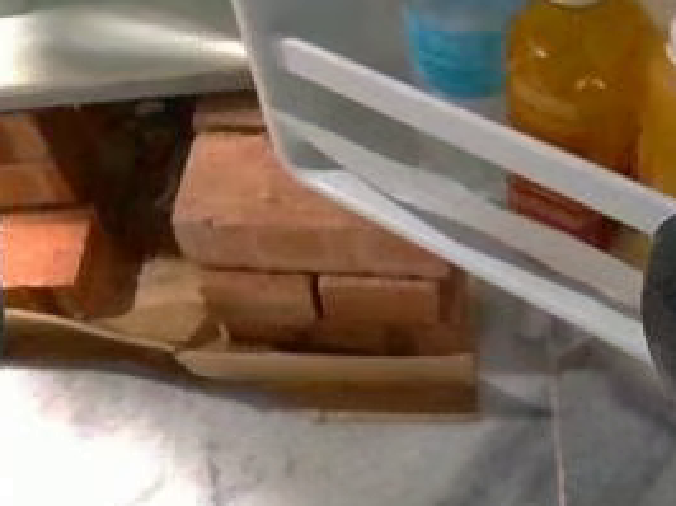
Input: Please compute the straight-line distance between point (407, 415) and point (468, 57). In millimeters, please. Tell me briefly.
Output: Roughly 437 mm.
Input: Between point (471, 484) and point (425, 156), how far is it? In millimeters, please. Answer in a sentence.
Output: I'd say 360 mm.
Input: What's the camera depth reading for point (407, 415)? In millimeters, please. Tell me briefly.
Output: Estimated at 887 mm.
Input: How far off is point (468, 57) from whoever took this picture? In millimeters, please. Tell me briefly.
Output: Looks like 519 mm.
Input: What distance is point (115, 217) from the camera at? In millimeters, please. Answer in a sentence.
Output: It's roughly 1009 mm from the lens.
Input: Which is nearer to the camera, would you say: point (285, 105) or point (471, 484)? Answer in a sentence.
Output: That would be point (285, 105).
